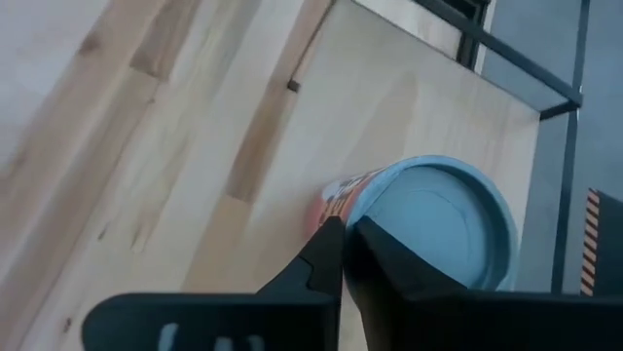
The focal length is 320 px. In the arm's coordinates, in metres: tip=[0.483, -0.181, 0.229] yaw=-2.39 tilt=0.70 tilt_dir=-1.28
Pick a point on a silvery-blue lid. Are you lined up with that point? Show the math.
Silvery-blue lid: at (439, 223)
Going straight down, the gripper lands at: (287, 241)
Offset right in the image ≈ 0.040 m
Offset up in the image ≈ 0.003 m
Image right, in the arm's axes = (cos(yaw), sin(yaw)) = (cos(-2.39), sin(-2.39)) = (-0.731, -0.683)
Image up, in the arm's axes = (-sin(yaw), cos(yaw)) = (0.683, -0.731)
Move = offset right × image right + offset up × image up = 0.040 × (-0.731, -0.683) + 0.003 × (0.683, -0.731) = (-0.027, -0.030) m
Target = tip + move = (0.483, -0.181) + (-0.027, -0.030) = (0.456, -0.211) m
Length of the move = √((-0.027)² + (-0.030)²) = 0.040 m
Lined up (within 0.02 m)? 0.040 ≥ 0.02, so no
